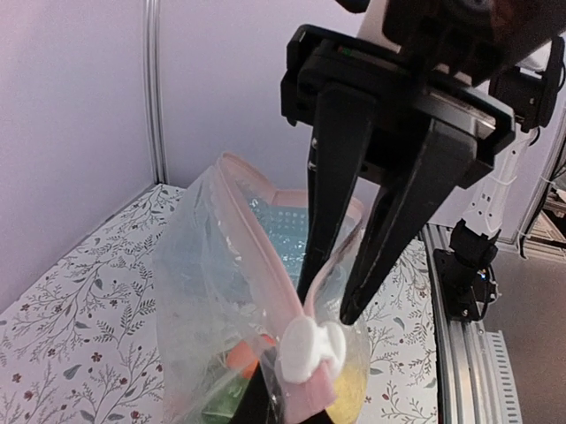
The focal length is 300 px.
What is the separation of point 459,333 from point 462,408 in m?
0.143

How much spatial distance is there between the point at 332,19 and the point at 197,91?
0.364 meters

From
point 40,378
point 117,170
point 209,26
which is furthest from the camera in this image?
point 117,170

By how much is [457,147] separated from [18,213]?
0.617m

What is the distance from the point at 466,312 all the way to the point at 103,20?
916 millimetres

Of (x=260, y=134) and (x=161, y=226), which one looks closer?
(x=161, y=226)

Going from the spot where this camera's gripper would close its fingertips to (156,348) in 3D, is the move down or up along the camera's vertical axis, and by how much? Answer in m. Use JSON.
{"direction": "down", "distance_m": 0.148}

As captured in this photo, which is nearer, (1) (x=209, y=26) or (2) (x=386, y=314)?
(2) (x=386, y=314)

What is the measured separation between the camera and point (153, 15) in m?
0.601

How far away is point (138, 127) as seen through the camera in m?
0.707

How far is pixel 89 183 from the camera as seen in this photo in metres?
0.579

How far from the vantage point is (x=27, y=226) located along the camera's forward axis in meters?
0.425

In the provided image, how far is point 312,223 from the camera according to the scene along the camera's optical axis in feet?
0.352

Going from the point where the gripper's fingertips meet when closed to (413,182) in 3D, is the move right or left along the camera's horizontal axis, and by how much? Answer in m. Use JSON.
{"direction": "right", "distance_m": 0.044}

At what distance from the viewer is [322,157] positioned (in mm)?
100

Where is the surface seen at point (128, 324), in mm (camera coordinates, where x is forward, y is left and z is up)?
(402, 233, -179)

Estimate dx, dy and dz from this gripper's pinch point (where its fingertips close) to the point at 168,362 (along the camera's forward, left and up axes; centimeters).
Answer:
(26.1, 15.2, -15.8)

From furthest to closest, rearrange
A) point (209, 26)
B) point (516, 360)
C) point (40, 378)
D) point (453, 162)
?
point (209, 26) > point (516, 360) > point (40, 378) > point (453, 162)

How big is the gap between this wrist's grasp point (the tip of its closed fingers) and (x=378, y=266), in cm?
4.7

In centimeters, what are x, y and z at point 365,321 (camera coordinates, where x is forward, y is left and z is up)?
(44.2, -13.5, -18.0)

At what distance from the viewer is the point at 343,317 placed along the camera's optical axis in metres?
0.105

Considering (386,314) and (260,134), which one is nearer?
(386,314)

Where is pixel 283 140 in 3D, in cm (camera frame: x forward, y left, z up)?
(70.2, -0.8, 16.2)

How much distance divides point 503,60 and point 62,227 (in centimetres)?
69.1

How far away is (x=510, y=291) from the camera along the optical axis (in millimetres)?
494

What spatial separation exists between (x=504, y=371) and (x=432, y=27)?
52.2cm

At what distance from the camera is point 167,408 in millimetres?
298
